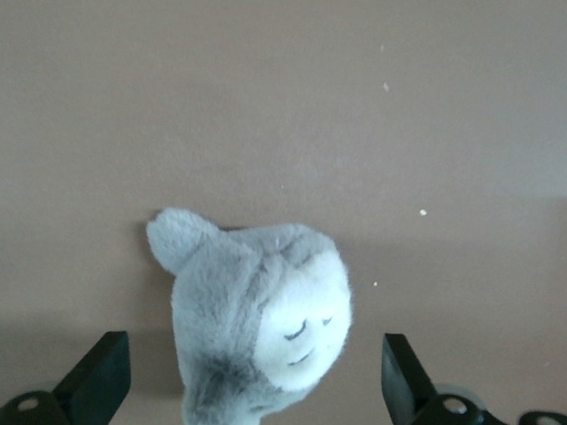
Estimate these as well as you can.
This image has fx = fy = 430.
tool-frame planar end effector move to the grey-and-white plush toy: Right: 2 mm / up: 23 mm
